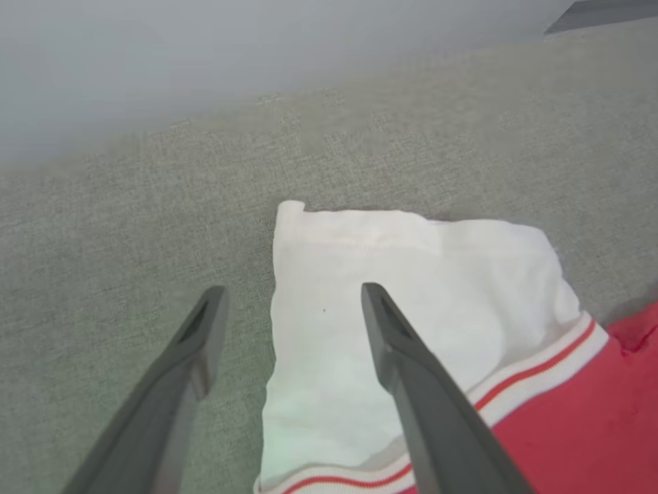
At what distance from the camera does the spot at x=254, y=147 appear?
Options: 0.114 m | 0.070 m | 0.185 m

0.185 m

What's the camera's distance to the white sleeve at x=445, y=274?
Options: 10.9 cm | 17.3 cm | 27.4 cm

17.3 cm

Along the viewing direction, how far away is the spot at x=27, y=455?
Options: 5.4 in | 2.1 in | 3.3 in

5.4 in

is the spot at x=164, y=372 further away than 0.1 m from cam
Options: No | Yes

No

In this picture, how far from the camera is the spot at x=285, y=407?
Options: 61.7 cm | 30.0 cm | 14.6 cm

14.6 cm

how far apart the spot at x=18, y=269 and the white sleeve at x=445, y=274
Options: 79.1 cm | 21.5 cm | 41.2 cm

21.5 cm

